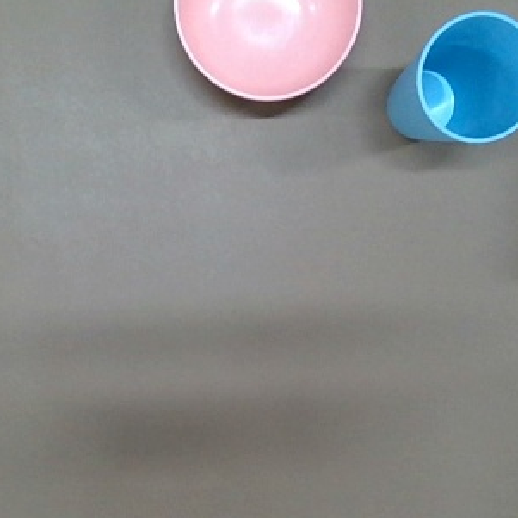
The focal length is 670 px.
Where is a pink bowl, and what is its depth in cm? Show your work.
Position in the image: (267, 4)
Opposite edges: (174, 3), (362, 3)
Apparent span = 362 - 174 = 188 px
Physical span ≈ 13.5 cm
Depth = focal length · physical span / apparent span = 670 · 13.5 / 188 = 48.1 cm
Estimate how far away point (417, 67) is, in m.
0.434
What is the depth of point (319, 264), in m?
0.551
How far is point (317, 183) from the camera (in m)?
0.543
